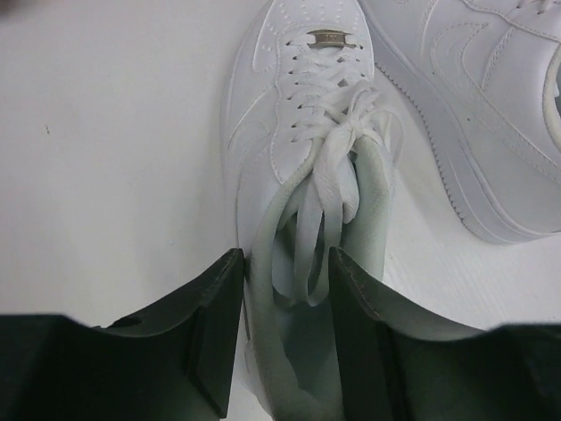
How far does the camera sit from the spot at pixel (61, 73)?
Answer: 24.9 cm
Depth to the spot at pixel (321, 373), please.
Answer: 13.7 cm
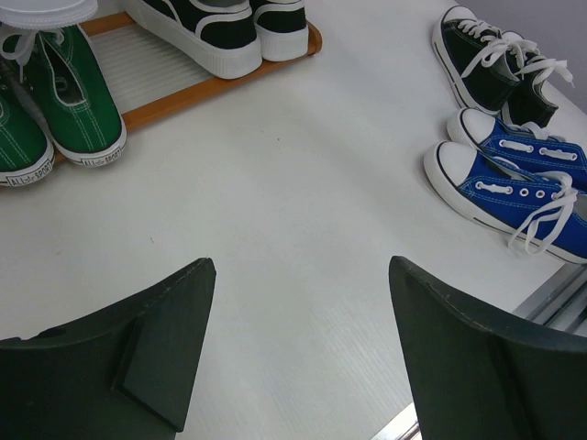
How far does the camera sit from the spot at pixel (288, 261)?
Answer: 38.9 cm
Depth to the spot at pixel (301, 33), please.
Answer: 47.3 cm
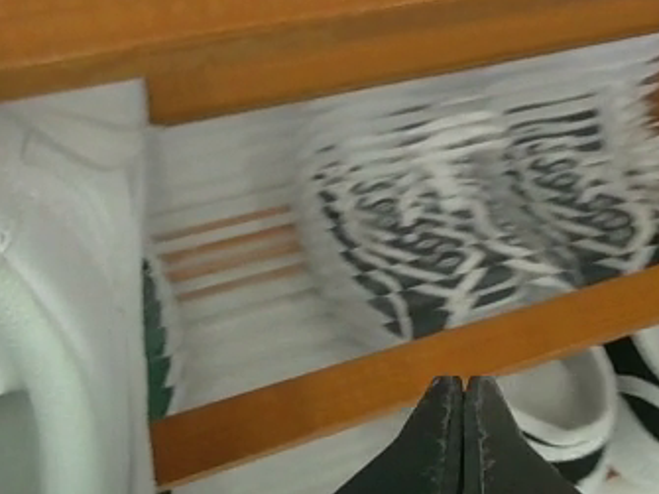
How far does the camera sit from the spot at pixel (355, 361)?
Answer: 24.8 cm
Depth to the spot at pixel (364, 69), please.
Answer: 29.8 cm
